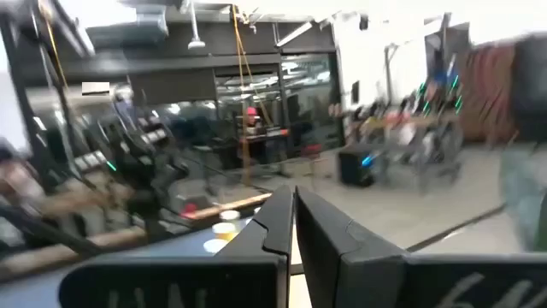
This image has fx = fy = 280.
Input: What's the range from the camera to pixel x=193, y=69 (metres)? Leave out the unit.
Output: 3.70
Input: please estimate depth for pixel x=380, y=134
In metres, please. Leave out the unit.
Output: 3.58
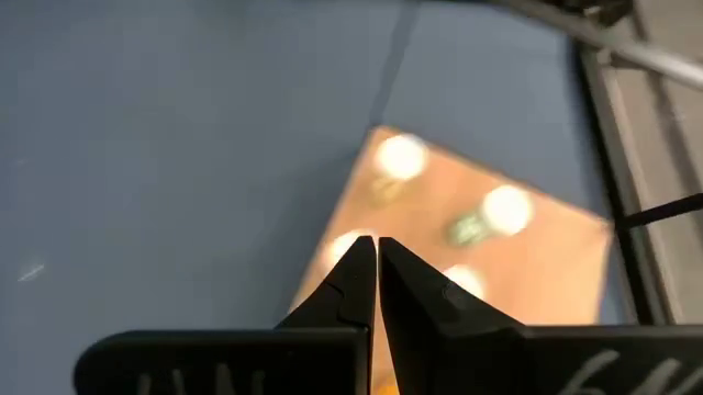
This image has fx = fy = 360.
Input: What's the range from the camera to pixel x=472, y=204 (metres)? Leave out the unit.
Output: 0.26
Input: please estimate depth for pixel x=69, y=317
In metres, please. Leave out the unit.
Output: 0.25
